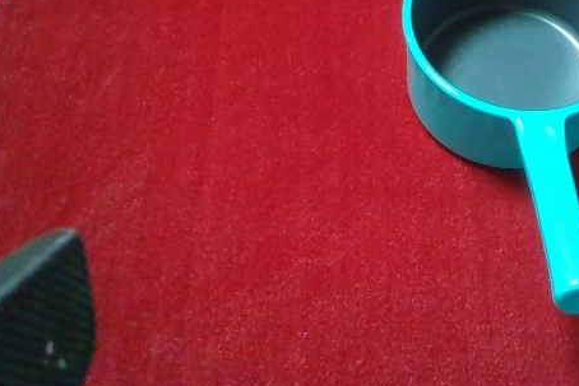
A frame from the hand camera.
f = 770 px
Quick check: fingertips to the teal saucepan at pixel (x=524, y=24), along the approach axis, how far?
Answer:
30.8 centimetres
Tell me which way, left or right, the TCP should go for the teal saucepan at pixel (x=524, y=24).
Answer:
right
